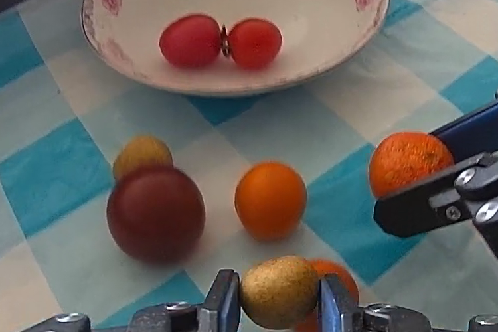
Operator: In camera depth, does carrying the small tan-brown fruit at (277, 292) to the white flowered bowl at (340, 18) take it farther from the lens or closer to the lens?
Robot: Farther.
Operator: Direction check: does moving the dark red plum to the small tan-brown fruit at (277, 292) mean going left or right in the image?
Robot: Right.
Operator: Horizontally in the image, is the dark red plum on the left or the right of the white flowered bowl at (340, 18)?
Robot: Left.
Operator: Against the white flowered bowl at (340, 18), is the dark red plum nearer to or farther from the camera? Reply closer or farther.
Robot: Closer.
Operator: In the picture, does the path from the dark red plum to the small tan-brown fruit at (277, 292) go down or up?
Robot: Down.
Operator: On the screen, which way vertically is the dark red plum from the white flowered bowl at (340, 18)? Up or down?
Robot: Down.
Operator: Does the dark red plum have a width larger than 7 centimeters? Answer yes or no.
Robot: No.
